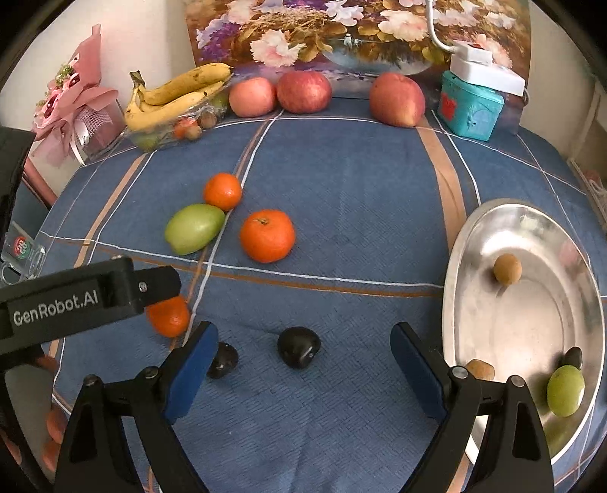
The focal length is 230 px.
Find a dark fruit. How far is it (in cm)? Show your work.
Pixel: (298, 343)
Endpoints: (280, 334), (313, 357)
Size in pixels = sqrt((313 - 280)^2 + (357 - 334)^2) = 40 px
True size: about 2.3 cm
Distance = focal length * true size / size in pixels = 230 * 2.3 / 40 = 13.2 cm
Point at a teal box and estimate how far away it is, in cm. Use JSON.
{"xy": [469, 108], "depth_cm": 19.4}
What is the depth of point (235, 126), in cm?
28.4
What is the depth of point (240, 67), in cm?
27.8
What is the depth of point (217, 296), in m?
0.166
